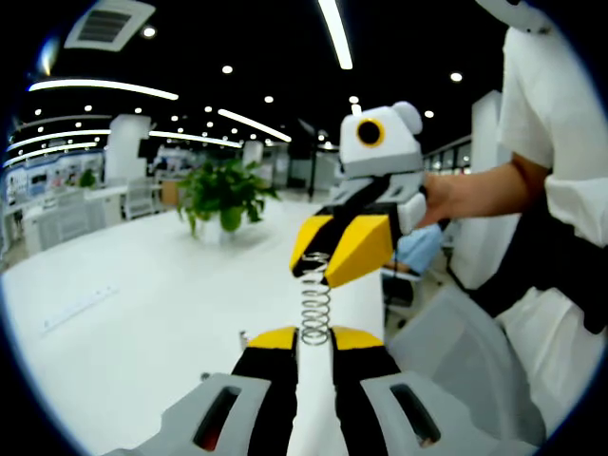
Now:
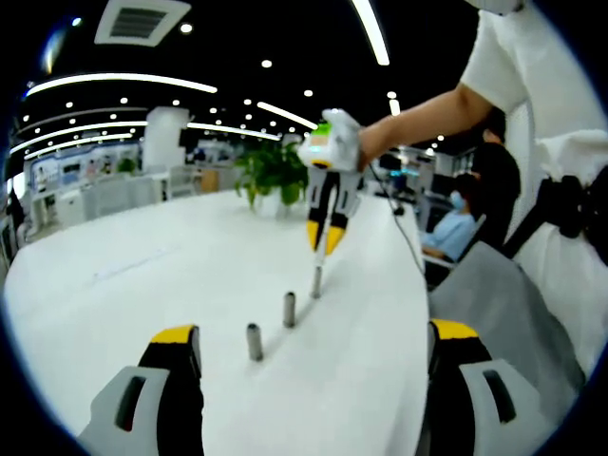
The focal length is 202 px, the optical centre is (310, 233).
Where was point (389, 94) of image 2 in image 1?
[351, 99]
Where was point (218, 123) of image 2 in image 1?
[180, 130]
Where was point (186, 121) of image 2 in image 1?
[148, 129]
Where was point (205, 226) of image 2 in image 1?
[145, 260]
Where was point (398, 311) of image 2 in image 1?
hidden
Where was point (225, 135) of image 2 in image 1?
[187, 143]
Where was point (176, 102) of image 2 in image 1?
[138, 109]
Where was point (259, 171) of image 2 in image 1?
[199, 194]
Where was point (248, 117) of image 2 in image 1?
[209, 124]
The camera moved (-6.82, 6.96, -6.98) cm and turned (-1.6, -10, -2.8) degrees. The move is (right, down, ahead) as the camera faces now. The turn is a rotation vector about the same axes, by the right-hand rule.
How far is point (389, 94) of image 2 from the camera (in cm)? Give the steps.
Match in image 1: (351, 99)
Lens distortion: too large to triangulate
Depth ≈ 317.6 cm
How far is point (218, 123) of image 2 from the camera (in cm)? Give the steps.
Match in image 1: (180, 130)
Lens distortion: too large to triangulate
Depth ≈ 493.7 cm
